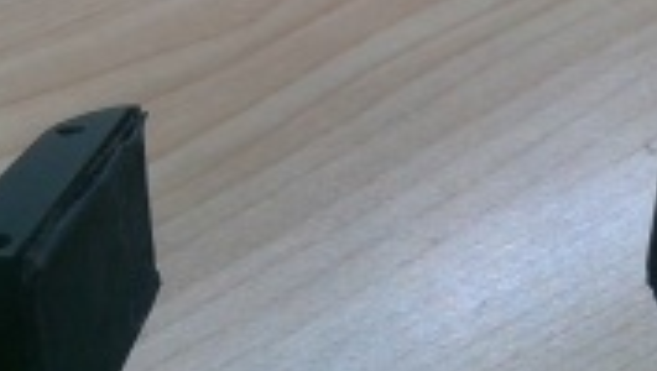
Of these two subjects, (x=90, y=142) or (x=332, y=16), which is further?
(x=332, y=16)

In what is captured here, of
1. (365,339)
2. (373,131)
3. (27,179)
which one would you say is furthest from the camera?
(373,131)

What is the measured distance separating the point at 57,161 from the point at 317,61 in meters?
0.091

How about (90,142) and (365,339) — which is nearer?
(90,142)

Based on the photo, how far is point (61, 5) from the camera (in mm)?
183

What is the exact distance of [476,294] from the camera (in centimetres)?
14.4

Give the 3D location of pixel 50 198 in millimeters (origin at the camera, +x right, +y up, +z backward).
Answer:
(-28, -1, -81)

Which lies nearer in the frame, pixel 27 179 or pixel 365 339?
pixel 27 179

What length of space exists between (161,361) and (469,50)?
3.57 inches

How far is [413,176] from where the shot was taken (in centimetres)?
15.7

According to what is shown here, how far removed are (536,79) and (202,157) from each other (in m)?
0.071

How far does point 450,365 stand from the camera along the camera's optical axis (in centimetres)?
13.7

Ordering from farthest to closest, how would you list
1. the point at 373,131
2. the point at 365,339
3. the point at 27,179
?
the point at 373,131 > the point at 365,339 > the point at 27,179

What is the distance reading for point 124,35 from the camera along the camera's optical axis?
0.582 ft

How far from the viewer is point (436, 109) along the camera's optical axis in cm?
16.6

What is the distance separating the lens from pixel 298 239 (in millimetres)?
151

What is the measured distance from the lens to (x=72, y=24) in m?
0.180

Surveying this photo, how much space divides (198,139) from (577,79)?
8.0 centimetres

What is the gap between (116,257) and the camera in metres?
0.095

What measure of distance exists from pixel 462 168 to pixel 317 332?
0.143ft

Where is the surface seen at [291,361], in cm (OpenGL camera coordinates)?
(-0.6, -3.0, -13.8)

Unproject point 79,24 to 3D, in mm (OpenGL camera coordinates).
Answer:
(-55, 36, -179)

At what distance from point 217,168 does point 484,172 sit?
5.2 centimetres
